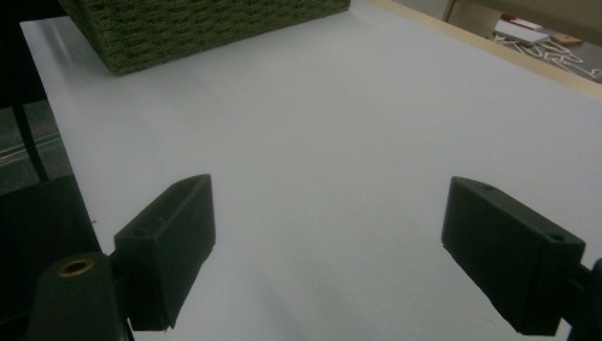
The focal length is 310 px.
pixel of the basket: column 198, row 27
